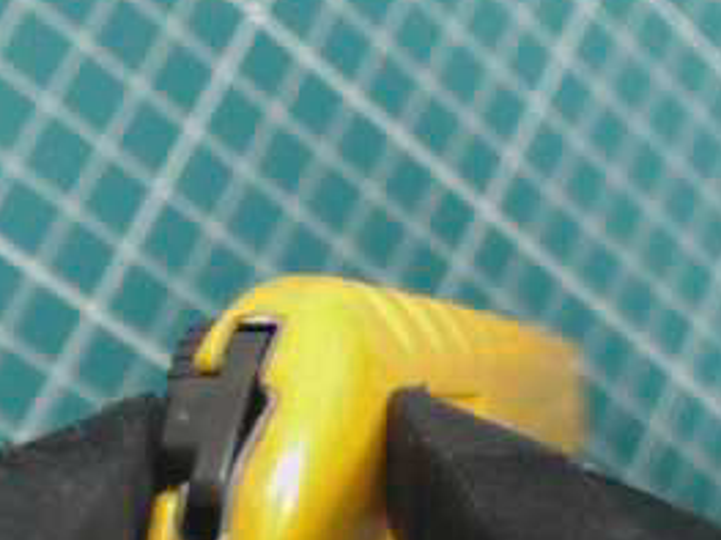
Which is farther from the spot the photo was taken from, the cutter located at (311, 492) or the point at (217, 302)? The point at (217, 302)
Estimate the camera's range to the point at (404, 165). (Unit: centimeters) About 26.3 cm
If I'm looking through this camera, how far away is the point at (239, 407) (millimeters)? About 139 mm
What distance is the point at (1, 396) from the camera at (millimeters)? About 225 mm
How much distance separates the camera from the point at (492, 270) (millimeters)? About 272 mm
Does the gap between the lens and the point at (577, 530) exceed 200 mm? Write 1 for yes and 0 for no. 0
